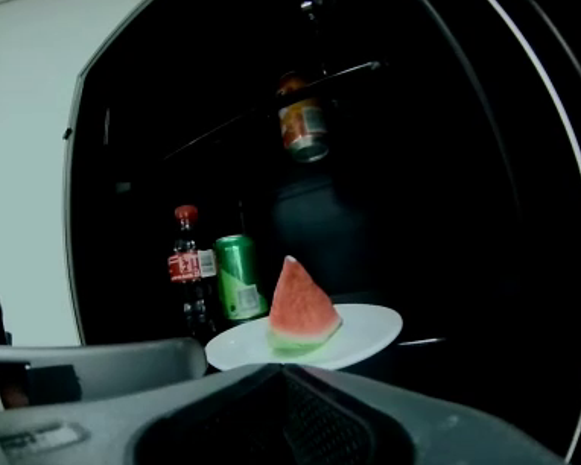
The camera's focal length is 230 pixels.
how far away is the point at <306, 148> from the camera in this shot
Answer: 0.274 meters.
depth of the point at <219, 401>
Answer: 0.064 meters.
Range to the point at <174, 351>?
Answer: 0.093 meters.
